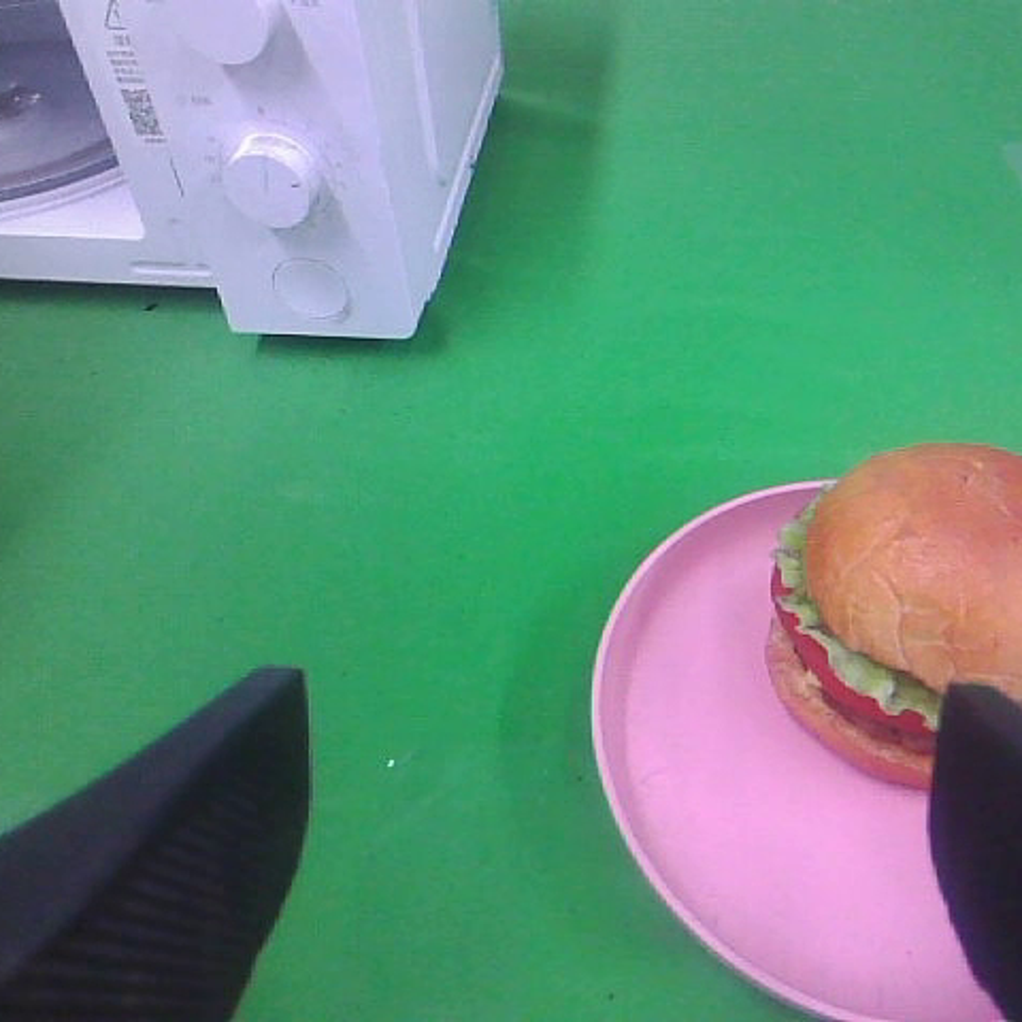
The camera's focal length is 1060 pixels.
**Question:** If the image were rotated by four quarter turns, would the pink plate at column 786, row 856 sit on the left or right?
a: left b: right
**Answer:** b

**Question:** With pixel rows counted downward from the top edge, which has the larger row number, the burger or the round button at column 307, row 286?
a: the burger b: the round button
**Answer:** a

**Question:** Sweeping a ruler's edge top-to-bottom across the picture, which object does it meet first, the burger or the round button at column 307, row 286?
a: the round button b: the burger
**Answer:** a

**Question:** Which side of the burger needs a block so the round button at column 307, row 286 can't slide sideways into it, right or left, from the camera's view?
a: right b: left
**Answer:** b

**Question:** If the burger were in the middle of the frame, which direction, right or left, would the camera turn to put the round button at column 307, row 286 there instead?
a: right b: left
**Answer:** b

